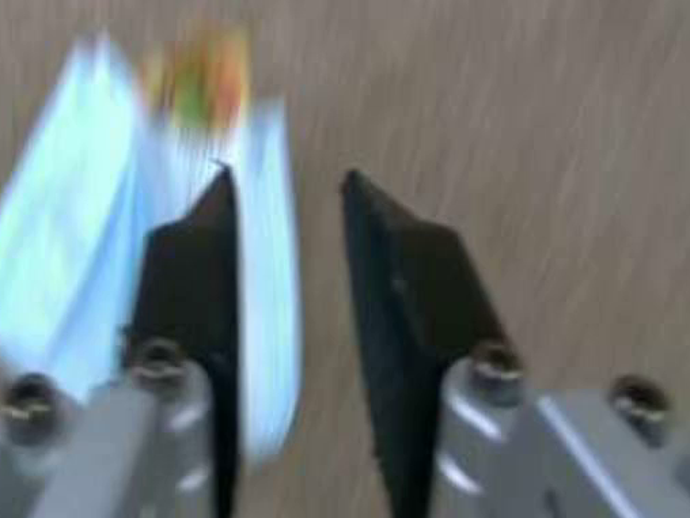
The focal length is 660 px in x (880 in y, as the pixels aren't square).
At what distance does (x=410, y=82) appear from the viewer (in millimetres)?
260

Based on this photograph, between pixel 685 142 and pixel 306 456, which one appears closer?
pixel 306 456

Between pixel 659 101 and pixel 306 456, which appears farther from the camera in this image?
pixel 659 101

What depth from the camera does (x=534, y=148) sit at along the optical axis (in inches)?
10.45

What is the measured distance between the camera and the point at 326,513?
219 mm

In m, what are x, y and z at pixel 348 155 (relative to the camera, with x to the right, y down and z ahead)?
(0.000, -0.029, 0.248)

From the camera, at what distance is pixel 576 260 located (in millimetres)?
259

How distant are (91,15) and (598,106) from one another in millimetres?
202

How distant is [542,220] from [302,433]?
4.36 inches

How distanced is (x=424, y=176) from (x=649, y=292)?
0.090 meters

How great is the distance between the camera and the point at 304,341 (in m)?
0.227

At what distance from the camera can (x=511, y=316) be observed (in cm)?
24.9

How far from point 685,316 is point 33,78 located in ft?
0.830

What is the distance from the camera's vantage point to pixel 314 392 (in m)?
0.226

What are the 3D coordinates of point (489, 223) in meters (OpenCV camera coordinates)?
(0.053, -0.010, 0.254)

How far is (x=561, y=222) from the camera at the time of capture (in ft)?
0.857

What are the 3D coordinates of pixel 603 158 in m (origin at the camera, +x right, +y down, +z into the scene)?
(0.100, -0.030, 0.271)

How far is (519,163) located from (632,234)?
47 mm

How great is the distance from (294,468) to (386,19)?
5.36 inches

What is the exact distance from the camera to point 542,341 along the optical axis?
9.80 inches
